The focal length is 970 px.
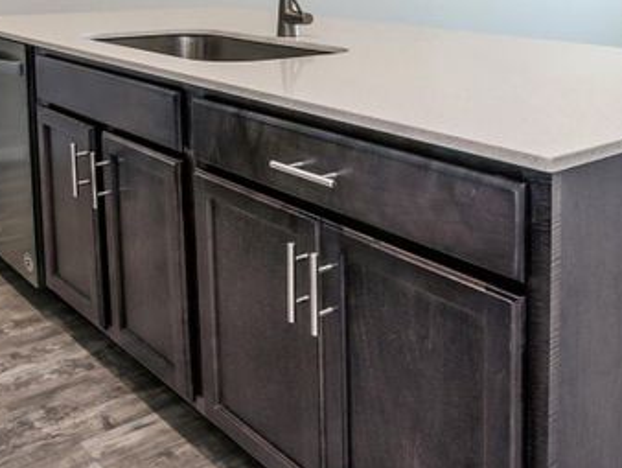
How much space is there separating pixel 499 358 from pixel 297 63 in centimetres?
93

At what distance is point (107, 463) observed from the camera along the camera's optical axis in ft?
6.73

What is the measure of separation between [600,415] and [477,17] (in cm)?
626

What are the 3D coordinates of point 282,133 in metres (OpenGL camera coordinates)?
(-0.05, 0.17, -1.60)

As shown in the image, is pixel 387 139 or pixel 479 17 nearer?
pixel 387 139

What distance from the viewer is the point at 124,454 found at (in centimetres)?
208

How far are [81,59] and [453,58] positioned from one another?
0.94 metres

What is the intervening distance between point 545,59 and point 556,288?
0.92m

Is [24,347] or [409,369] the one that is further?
[24,347]

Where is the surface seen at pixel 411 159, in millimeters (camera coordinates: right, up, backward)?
(138, 102, -1313)

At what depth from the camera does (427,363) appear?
53.3 inches

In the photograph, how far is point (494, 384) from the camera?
48.9 inches

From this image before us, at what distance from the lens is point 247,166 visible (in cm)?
173

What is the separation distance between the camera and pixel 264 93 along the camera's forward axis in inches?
63.4

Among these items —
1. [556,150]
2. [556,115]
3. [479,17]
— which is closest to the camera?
[556,150]

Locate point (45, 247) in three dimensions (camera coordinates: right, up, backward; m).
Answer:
(-0.76, -0.04, -2.80)

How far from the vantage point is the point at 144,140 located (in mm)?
2117

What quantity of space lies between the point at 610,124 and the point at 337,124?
0.42 m

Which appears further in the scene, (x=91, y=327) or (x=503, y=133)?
(x=91, y=327)

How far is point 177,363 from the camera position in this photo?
2102 millimetres

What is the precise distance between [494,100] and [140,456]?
1.11 metres

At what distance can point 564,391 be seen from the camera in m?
1.21

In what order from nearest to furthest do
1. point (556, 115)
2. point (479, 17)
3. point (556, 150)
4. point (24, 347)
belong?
point (556, 150) < point (556, 115) < point (24, 347) < point (479, 17)
